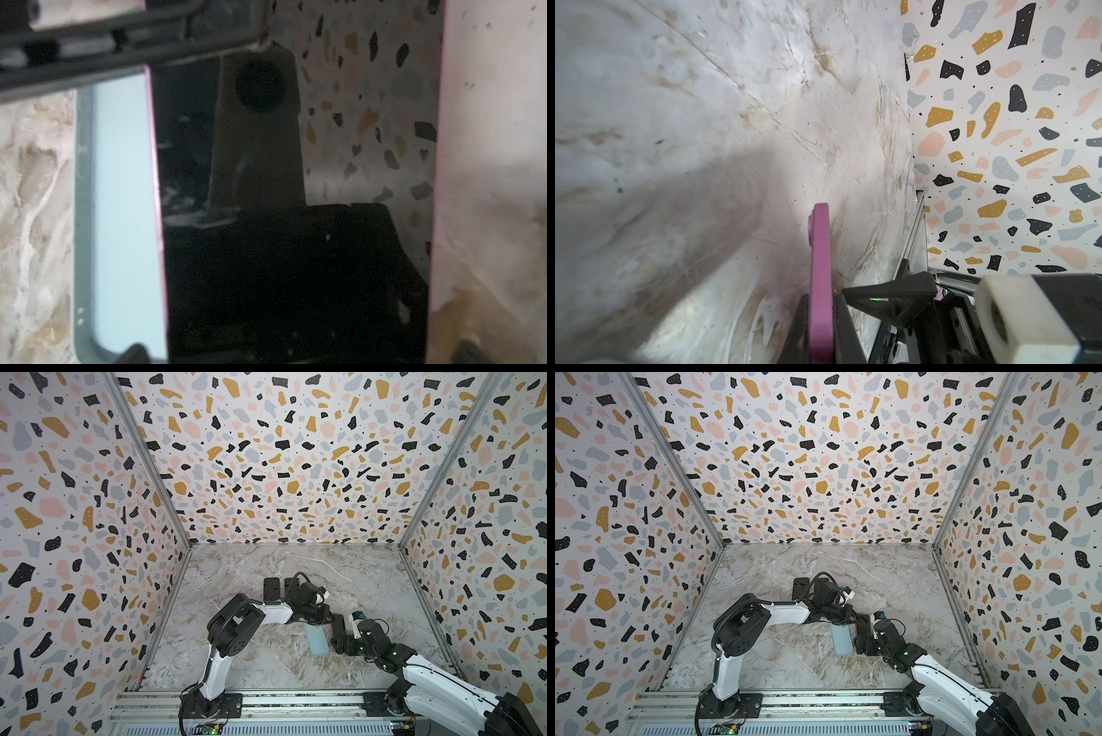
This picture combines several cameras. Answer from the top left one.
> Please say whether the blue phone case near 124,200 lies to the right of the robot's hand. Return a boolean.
false
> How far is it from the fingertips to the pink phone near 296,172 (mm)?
47 millimetres
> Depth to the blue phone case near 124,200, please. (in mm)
167 millimetres
